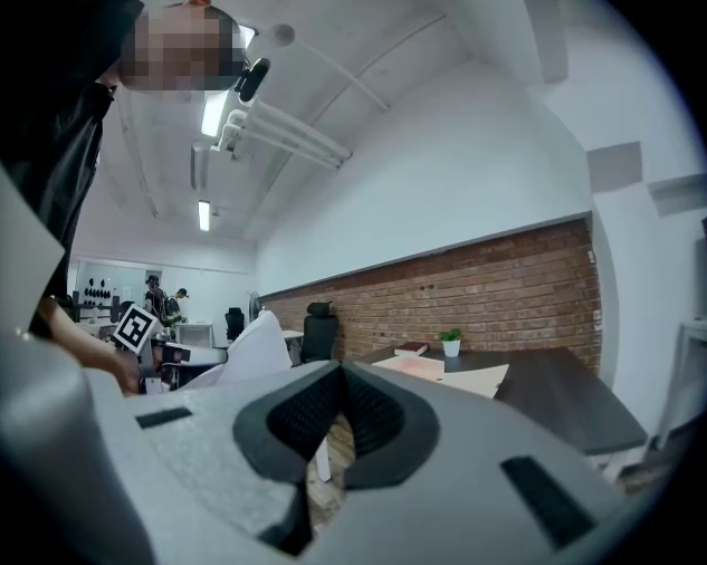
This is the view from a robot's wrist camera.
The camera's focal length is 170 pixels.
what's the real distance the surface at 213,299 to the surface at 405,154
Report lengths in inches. 186.4 inches
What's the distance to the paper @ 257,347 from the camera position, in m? 0.291 metres
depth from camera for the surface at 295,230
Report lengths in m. 2.546 metres
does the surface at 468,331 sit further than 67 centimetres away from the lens yes
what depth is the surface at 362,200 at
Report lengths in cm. 152.6 centimetres
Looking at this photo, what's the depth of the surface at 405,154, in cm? 119.1 centimetres
